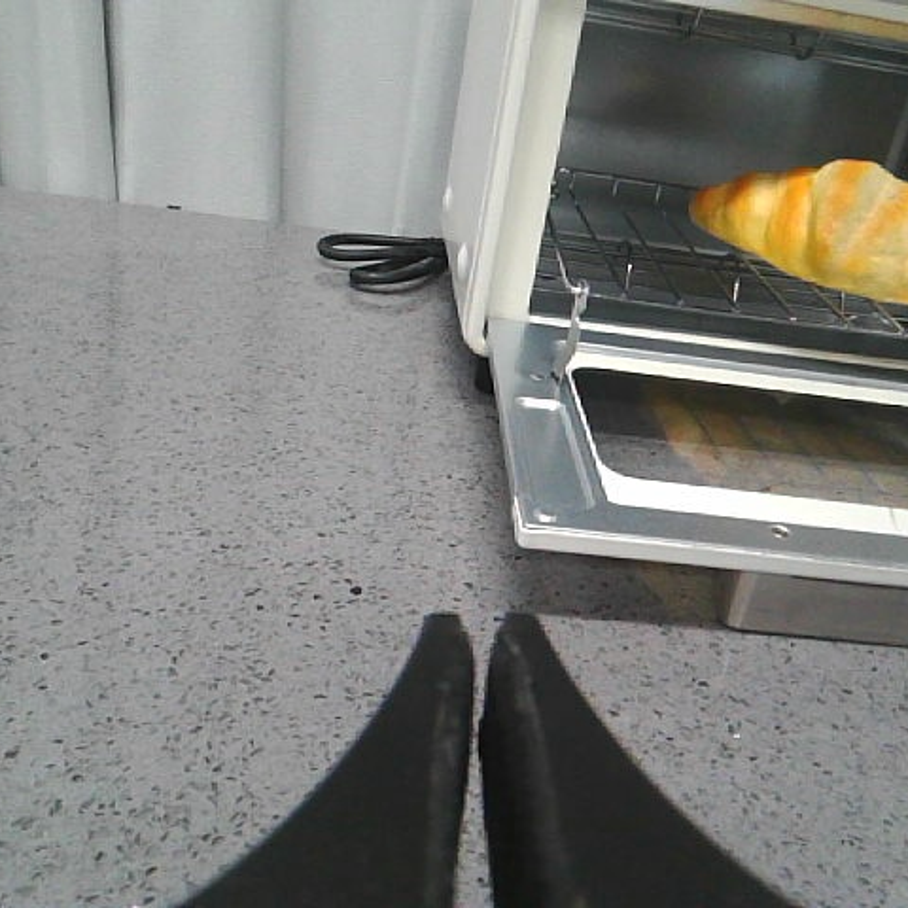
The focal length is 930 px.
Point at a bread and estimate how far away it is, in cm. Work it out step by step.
Position in the image: (844, 226)
Endpoints: (860, 294), (892, 174)
Span in pixels = √((892 − 860)² + (294 − 174)²) = 124 px
Physical span ≈ 5.3 cm
Depth = focal length × physical span / span in pixels = 930 × 5.3 / 124 = 39.8 cm
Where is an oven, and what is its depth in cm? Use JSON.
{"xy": [873, 458], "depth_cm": 43.3}
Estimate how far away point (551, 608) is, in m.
0.296
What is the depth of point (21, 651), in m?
0.245
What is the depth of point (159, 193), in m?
0.631
